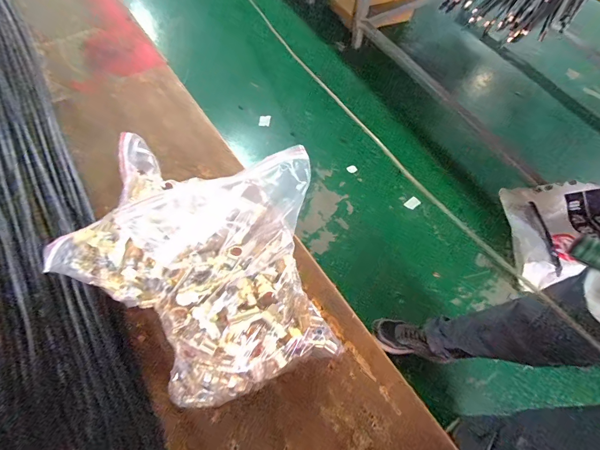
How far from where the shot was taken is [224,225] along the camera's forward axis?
0.352 m

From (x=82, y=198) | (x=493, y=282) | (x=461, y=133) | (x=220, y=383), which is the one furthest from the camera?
(x=461, y=133)

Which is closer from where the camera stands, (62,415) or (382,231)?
(62,415)

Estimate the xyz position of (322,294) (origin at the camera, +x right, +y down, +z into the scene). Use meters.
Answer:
(0.028, 0.085, 0.400)

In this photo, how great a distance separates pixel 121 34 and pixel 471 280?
1218mm

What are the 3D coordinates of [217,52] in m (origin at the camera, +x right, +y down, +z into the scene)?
(-0.401, -0.837, 1.589)

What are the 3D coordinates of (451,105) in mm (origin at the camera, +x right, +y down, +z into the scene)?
(649, -511, 1402)

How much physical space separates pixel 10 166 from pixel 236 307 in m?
0.413

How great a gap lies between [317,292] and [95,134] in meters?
0.405

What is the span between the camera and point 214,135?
50.7cm

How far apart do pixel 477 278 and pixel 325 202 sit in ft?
1.993

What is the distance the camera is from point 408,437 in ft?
1.091

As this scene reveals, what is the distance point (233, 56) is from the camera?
1604mm

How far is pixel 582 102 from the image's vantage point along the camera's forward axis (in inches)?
67.76

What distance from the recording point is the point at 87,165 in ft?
1.538

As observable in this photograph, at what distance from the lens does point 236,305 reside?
0.985ft

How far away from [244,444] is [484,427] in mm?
783

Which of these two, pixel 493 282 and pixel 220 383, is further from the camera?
pixel 493 282

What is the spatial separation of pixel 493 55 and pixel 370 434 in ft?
6.984

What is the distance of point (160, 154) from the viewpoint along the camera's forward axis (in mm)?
483

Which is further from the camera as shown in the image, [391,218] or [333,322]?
[391,218]

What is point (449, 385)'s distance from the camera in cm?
104.8

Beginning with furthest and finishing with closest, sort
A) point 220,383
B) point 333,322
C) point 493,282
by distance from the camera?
point 493,282 → point 333,322 → point 220,383
